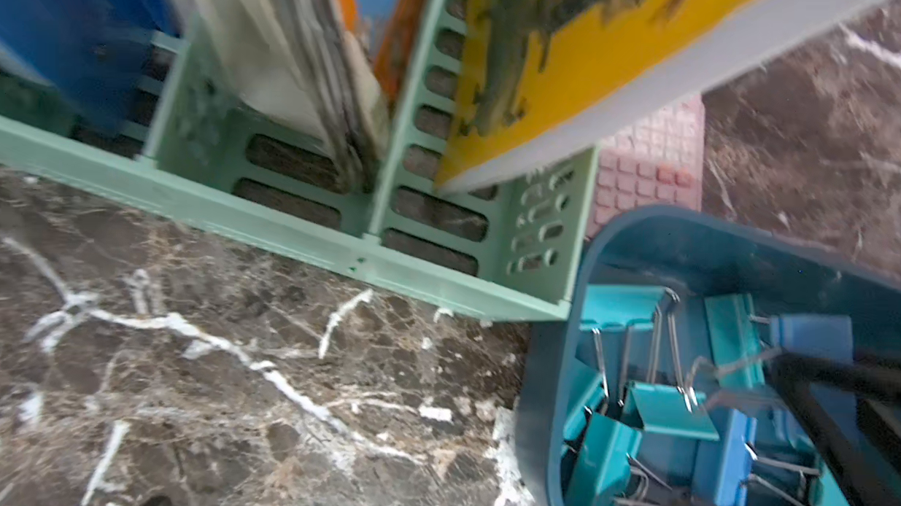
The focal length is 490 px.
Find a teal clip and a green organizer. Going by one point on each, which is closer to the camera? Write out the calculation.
Teal clip: pixel (600, 479), depth ≈ 25.9 cm
Green organizer: pixel (357, 245), depth ≈ 17.9 cm
Depths: 17.9 < 25.9
Answer: green organizer
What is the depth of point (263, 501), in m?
0.24
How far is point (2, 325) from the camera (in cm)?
22.8
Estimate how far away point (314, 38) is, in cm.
13.8
